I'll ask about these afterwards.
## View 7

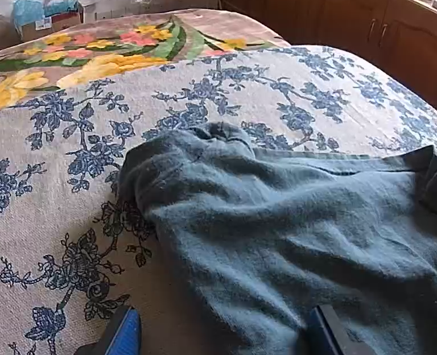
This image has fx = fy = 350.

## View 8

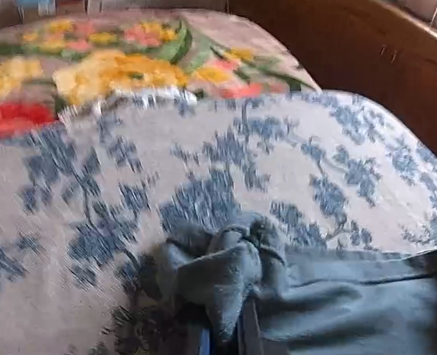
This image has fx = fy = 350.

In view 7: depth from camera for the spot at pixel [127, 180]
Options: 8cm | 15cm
15cm
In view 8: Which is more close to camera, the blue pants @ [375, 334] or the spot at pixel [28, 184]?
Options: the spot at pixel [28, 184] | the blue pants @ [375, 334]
the blue pants @ [375, 334]
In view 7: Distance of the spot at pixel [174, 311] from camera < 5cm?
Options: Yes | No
No
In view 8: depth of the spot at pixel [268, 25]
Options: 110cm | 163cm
163cm
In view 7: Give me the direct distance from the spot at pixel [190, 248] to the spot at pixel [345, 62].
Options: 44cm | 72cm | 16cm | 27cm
27cm
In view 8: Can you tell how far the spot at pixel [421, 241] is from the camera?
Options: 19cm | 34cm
19cm
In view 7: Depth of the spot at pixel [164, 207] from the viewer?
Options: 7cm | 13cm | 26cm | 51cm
13cm
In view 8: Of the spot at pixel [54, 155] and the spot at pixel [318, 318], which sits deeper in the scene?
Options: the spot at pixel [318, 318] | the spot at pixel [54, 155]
the spot at pixel [54, 155]
